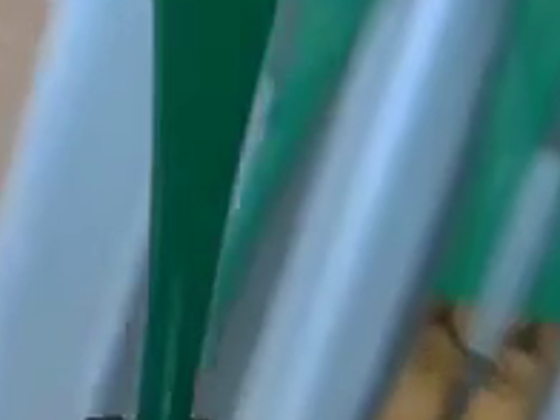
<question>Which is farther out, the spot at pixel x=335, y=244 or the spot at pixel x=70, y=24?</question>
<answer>The spot at pixel x=335, y=244</answer>
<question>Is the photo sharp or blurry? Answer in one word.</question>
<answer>Blurry</answer>
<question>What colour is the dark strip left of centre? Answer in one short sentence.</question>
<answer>The strip is dark green.</answer>
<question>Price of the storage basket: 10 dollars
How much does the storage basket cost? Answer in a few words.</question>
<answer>10 dollars</answer>
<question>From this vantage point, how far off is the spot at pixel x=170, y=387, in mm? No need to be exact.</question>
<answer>94mm</answer>
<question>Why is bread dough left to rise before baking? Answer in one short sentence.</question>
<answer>Rising lets the yeast make gas that gives the bread a light texture.</answer>
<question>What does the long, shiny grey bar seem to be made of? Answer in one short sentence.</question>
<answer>It seems to be made of smooth metal or plastic.</answer>
